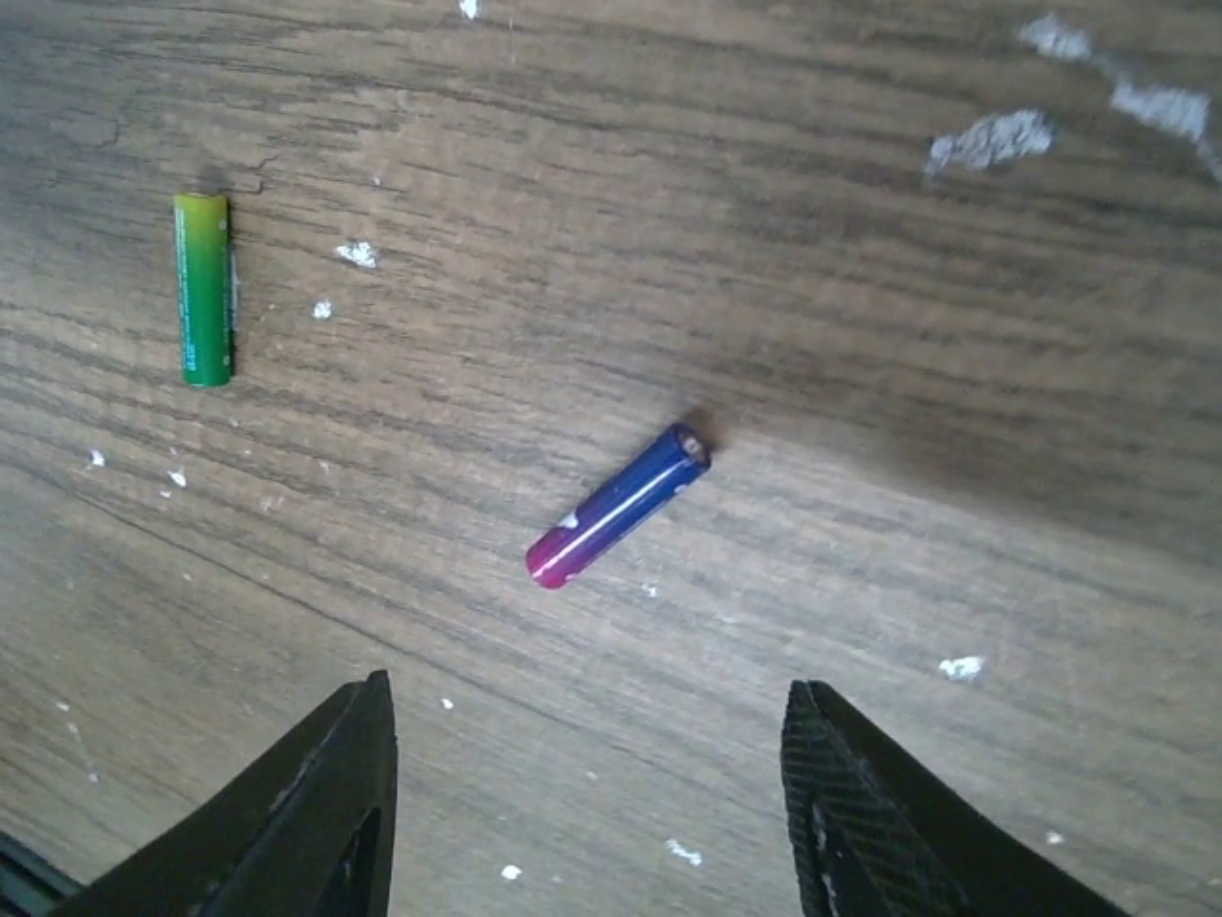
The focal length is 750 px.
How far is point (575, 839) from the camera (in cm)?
17.8
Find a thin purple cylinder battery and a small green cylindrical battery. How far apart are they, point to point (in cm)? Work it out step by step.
Thin purple cylinder battery: pixel (676, 459), depth ≈ 12.9 cm
Small green cylindrical battery: pixel (201, 218), depth ≈ 15.9 cm
Offset across the image ≈ 11.2 cm
Depth offset = 15.9 - 12.9 = 3.0 cm
Distance = √(offset across the image² + depth offset²) = √(11.2² + 3.0²) = 11.6 cm
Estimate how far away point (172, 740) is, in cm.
23.7
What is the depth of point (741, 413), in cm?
13.2
